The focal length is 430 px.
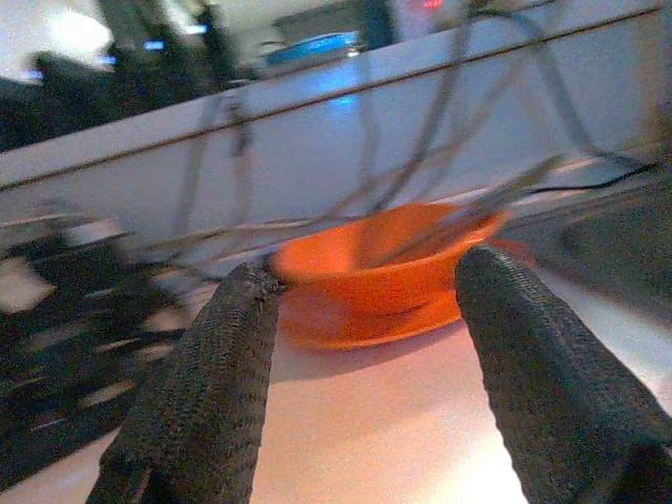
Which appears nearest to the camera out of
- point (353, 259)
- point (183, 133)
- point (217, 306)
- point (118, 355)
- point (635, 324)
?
point (217, 306)

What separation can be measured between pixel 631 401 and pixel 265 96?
1.591 feet

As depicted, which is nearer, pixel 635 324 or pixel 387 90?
pixel 635 324

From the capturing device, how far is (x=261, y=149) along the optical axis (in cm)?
50.2

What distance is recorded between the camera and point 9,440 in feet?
0.88

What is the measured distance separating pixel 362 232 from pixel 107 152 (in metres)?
0.31

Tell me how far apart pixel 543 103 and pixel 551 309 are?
0.52m

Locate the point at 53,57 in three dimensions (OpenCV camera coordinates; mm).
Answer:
(-350, -245, 512)

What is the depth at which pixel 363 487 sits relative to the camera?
7.56 inches

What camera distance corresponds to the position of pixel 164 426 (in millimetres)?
59

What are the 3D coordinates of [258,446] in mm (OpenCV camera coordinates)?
(-16, 38, 84)

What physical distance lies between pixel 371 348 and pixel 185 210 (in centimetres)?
32.5

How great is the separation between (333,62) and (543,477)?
1.585 feet

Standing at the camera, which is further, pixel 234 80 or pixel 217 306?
pixel 234 80

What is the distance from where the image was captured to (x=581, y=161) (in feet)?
1.75

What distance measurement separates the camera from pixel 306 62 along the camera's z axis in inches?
18.45

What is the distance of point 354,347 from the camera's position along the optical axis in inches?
11.17

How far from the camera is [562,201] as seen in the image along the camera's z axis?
20.70 inches

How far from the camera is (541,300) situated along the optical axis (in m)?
0.07

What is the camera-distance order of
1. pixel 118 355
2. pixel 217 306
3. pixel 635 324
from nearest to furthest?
pixel 217 306
pixel 635 324
pixel 118 355

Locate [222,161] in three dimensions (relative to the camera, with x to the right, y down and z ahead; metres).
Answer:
(-0.139, -0.113, 0.503)

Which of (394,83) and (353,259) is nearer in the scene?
(353,259)
